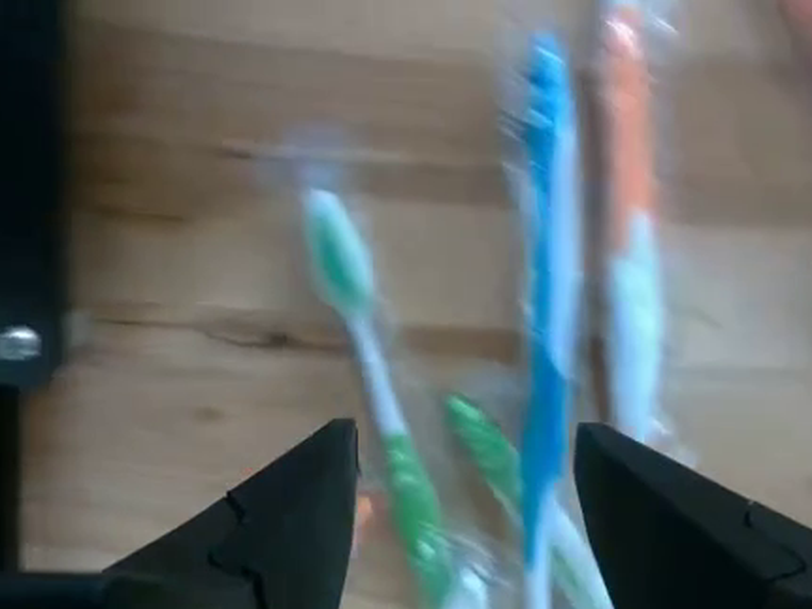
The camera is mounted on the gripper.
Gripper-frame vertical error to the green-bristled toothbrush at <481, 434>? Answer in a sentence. In gripper coordinates, the vertical correction needed to align with the green-bristled toothbrush at <481, 434> is 2.3 cm down.
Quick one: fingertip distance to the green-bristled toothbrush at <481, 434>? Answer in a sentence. The distance from the fingertips to the green-bristled toothbrush at <481, 434> is 5.6 cm.
